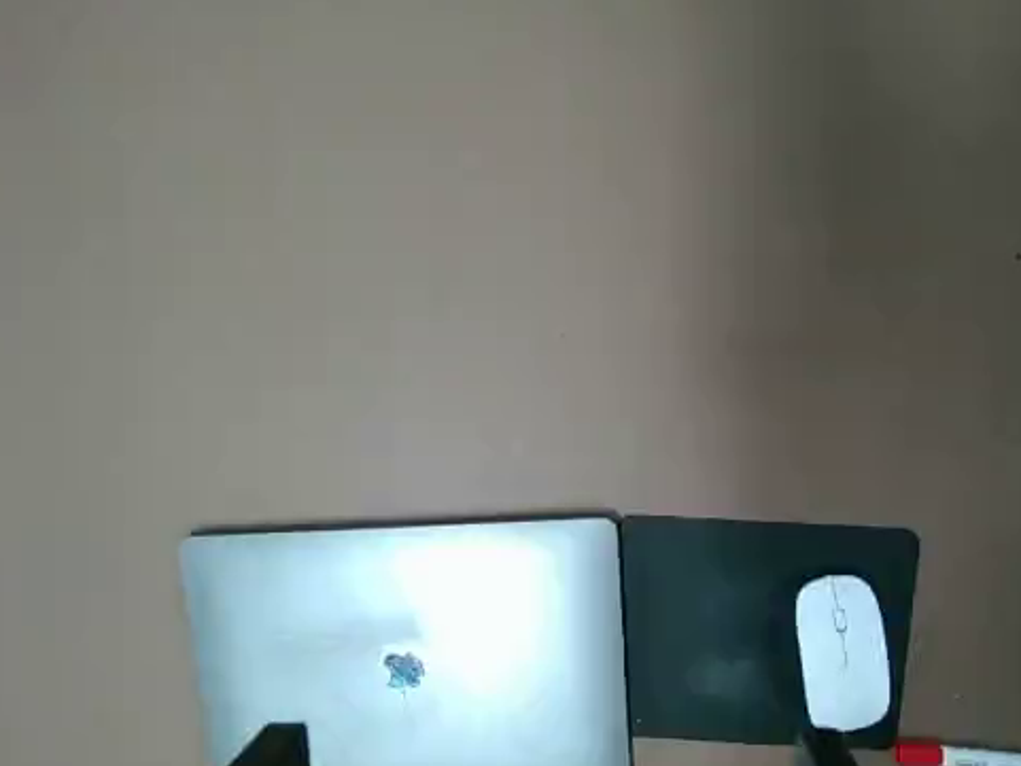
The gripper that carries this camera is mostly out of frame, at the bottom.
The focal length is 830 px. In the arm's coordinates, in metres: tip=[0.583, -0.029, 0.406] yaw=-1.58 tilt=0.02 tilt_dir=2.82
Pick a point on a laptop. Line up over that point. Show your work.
Laptop: pixel (444, 656)
Spot straight below the gripper: (604, 454)
Error right in the image ~ -0.111 m
Error up in the image ~ -0.141 m
Image right, in the arm's axes = (cos(yaw), sin(yaw)) = (cos(-1.58), sin(-1.58)) = (-0.009, -1.000)
Image up, in the arm's axes = (-sin(yaw), cos(yaw)) = (1.000, -0.009)
Move = error right * image right + error up * image up = -0.111 * (-0.009, -1.000) + (-0.141) * (1.000, -0.009) = (-0.140, 0.112) m
Target = tip + move = (0.583, -0.029) + (-0.140, 0.112) = (0.443, 0.083) m
Length of the move = sqrt((-0.140)**2 + 0.112**2) = 0.179 m
Lined up before the move (within 0.02 m)? 0.179 >= 0.02, so no
